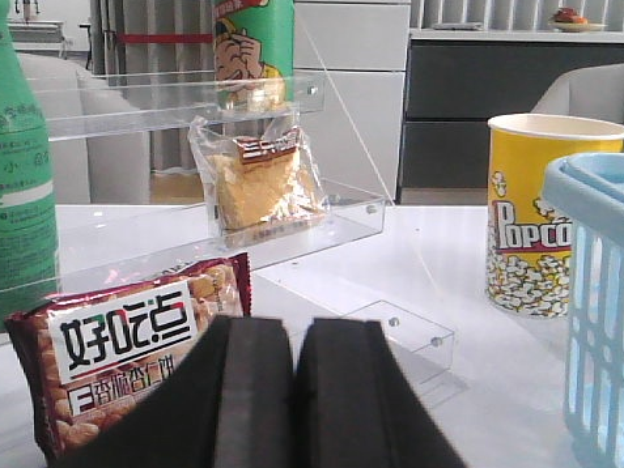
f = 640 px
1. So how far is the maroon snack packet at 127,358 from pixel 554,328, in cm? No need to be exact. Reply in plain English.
The straight-line distance between the maroon snack packet at 127,358 and pixel 554,328 is 41 cm.
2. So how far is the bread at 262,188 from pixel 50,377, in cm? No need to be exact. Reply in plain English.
The straight-line distance between the bread at 262,188 and pixel 50,377 is 20 cm.
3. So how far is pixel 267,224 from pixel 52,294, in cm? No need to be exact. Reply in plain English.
The straight-line distance between pixel 267,224 and pixel 52,294 is 16 cm.
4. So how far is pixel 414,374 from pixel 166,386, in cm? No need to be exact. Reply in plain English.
The straight-line distance between pixel 414,374 and pixel 166,386 is 44 cm.
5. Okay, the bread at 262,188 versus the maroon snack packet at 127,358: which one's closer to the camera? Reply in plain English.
In this photo, of the bread at 262,188 and the maroon snack packet at 127,358, the one closer to the camera is the maroon snack packet.
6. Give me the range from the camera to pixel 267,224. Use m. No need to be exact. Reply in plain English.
The depth of pixel 267,224 is 0.47 m.
